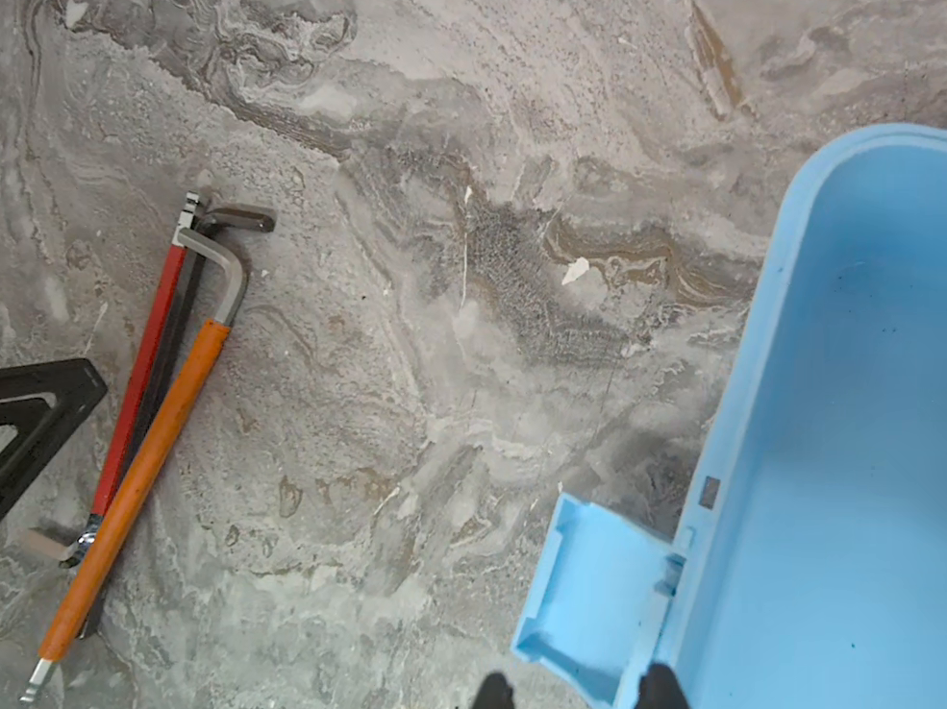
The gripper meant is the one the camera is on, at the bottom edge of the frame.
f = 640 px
[request] Do you know how far the fingertips are from the latch at (586, 603) in m?
[reply] 0.102
